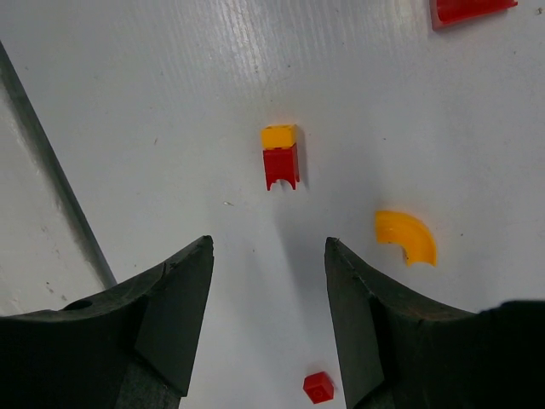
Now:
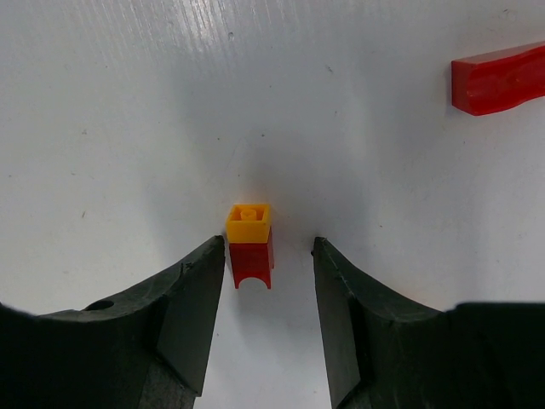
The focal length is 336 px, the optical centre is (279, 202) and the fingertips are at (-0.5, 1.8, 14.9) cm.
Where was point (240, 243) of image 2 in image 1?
[271, 148]
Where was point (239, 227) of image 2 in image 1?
[270, 133]
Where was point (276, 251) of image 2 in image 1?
[300, 162]
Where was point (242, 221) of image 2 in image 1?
[272, 129]
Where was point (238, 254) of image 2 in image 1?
[269, 160]
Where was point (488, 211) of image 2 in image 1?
[474, 120]
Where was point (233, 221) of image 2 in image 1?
[266, 130]
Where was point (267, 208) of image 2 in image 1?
[293, 123]
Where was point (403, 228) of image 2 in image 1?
[403, 139]
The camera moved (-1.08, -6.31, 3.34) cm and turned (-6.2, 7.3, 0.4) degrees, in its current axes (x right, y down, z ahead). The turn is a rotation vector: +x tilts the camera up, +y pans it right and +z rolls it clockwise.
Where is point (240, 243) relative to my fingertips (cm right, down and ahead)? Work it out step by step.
In image 1: (271, 148)
Lens distortion: small
With the camera's turn undone = (271, 148) rotated by (6.2, -7.3, -0.4) degrees = (227, 109)
Disparity in y = 109 - 243 = -134 px
Pixels from centre = 109 - 202 = -93 px
Depth = (focal length * move down - pixels from centre * move ahead) / disparity = (336 * (-6.31) - (-93) * 3.34) / (-134) = (-2120.16 - (-310.62)) / (-134) = -1809.54 / (-134) = 13.5 cm
Right of the camera = (x - centre x) * depth / focal length = (240 - 279) * 13.5 / 336 = -1.6 cm
Down from the camera = (y - centre y) * depth / focal length = (243 - 202) * 13.5 / 336 = 1.6 cm
From the fingertips = (right, down, depth) - fingertips = (-1.6, 1.6, 13.5) - (-0.5, 1.8, 14.9) = (-1.1, -0.2, -1.4) cm
Between the fingers? maybe
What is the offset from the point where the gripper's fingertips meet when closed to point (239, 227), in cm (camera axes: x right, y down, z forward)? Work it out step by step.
In image 1: (270, 133)
Lens distortion: small
With the camera's turn undone = (270, 133) rotated by (6.2, -7.3, -0.4) degrees = (225, 93)
Disparity in y = 93 - 227 = -134 px
Pixels from centre = 93 - 202 = -109 px
Depth = (focal length * move down - pixels from centre * move ahead) / disparity = (336 * (-6.31) - (-109) * 3.34) / (-134) = (-2120.16 - (-364.06)) / (-134) = -1756.1 / (-134) = 13.1 cm
Right of the camera = (x - centre x) * depth / focal length = (239 - 279) * 13.1 / 336 = -1.6 cm
Down from the camera = (y - centre y) * depth / focal length = (227 - 202) * 13.1 / 336 = 1.0 cm
From the fingertips = (right, down, depth) - fingertips = (-1.6, 1.0, 13.1) - (-0.5, 1.8, 14.9) = (-1.1, -0.8, -1.8) cm
Between the fingers? no
